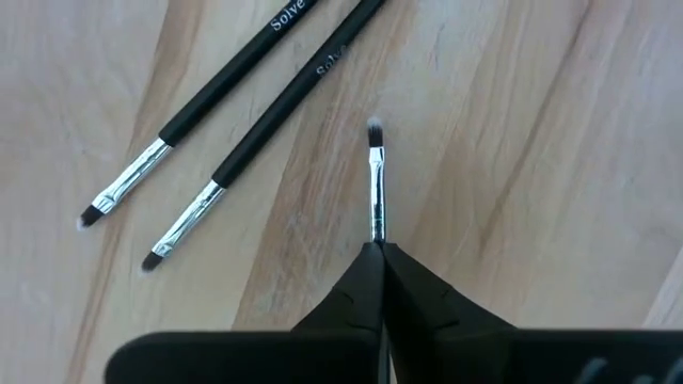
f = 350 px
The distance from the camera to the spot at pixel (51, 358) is 4.5in.
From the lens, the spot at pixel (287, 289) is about 4.5in away.
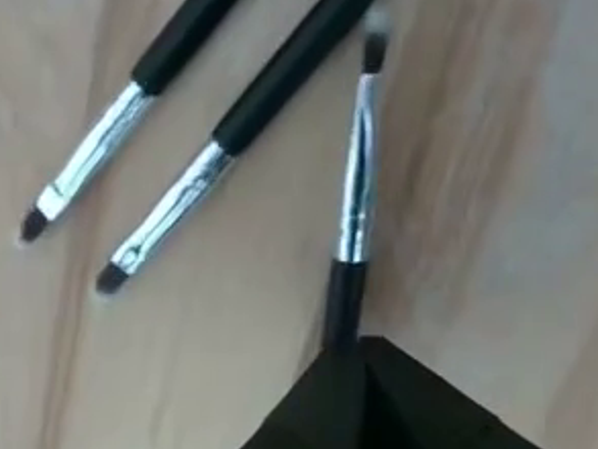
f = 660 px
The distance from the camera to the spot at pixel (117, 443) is 5.6in.
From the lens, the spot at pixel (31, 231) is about 4.7in away.
